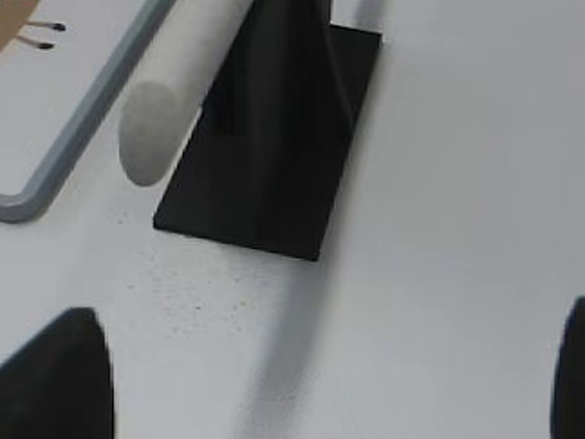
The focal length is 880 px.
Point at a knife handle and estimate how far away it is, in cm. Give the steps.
Location: (203, 42)
Edges: (163, 23), (226, 54)
Size in the image = √((226 − 163)² + (54 − 23)²) = 70 px
Physical size ≈ 2.2 cm
Distance = focal length × physical size / size in the image = 880 × 2.2 / 70 = 27.7 cm
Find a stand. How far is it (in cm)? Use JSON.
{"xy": [282, 134], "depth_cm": 41.7}
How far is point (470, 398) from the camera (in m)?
0.368
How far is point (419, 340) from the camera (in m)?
0.383
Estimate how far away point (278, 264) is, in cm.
40.4
